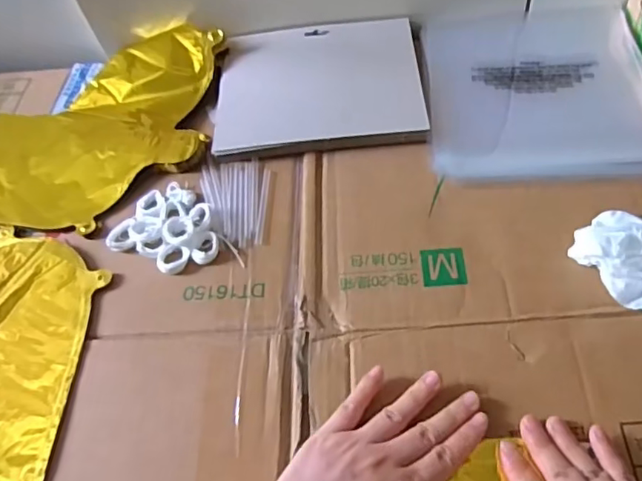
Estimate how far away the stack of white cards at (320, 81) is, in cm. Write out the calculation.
Opposite edges: (215, 111), (423, 90)
Actual size ≈ 20.2 cm
Apparent size = √((423 - 215)² + (111 - 90)²) = 209 px
Focal length ≈ 570 px
Depth = focal length × actual size / apparent size = 570 × 20.2 / 209 = 55.1 cm
